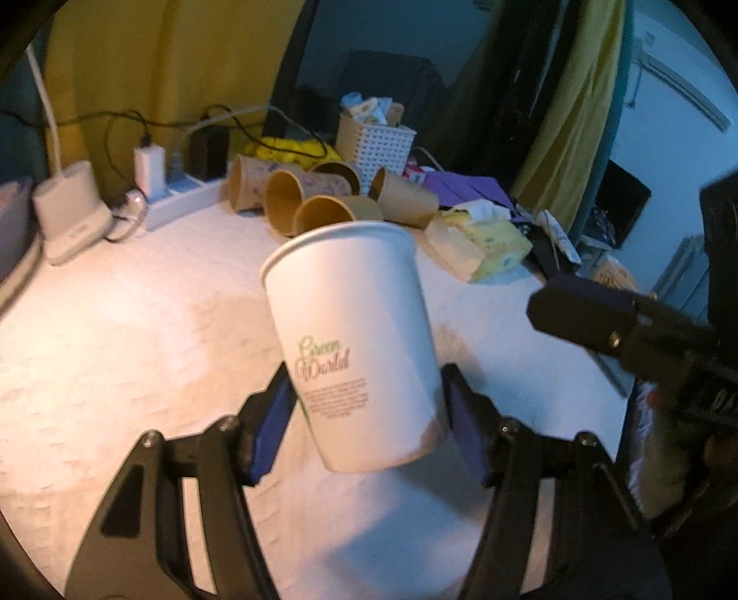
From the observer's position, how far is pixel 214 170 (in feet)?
0.979

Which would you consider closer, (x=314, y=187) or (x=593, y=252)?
(x=314, y=187)

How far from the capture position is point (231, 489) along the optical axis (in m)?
0.049

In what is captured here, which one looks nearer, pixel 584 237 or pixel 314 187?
pixel 314 187

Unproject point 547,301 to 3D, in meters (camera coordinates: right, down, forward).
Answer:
(0.073, 0.001, 0.098)

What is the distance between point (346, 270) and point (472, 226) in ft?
0.846

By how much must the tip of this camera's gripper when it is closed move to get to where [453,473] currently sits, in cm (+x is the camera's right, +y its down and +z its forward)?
(5.7, 8.0, 2.5)

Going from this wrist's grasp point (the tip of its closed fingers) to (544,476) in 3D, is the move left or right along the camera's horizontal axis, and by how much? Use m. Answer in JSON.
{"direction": "right", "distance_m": 0.053}

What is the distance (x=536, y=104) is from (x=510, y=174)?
0.308 meters

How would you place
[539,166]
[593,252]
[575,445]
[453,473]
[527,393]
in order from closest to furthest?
[575,445] < [453,473] < [527,393] < [539,166] < [593,252]

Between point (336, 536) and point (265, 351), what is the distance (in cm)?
13.3

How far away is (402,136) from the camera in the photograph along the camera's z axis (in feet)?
1.272

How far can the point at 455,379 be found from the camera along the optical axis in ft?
0.328

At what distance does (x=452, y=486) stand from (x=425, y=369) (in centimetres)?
11.6

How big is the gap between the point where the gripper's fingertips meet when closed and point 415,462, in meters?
0.081

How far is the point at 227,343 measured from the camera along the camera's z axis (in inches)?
7.29

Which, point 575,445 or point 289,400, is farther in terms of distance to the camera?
point 289,400

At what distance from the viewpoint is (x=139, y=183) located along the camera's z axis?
236mm

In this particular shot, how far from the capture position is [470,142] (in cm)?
93.9

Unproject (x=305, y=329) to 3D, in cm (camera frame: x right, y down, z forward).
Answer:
(-2.1, 1.0, 9.5)

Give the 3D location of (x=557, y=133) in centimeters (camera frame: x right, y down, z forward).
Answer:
(67.8, -59.1, 70.2)

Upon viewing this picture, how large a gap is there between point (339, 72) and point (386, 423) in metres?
0.599

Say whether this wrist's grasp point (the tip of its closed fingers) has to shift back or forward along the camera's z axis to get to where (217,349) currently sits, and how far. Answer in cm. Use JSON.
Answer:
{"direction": "forward", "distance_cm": 4.8}

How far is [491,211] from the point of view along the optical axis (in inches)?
12.90

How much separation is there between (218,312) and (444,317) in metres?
0.202

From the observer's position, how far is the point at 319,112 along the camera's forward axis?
47.4 centimetres

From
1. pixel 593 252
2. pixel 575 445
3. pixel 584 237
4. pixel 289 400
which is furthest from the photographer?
pixel 593 252
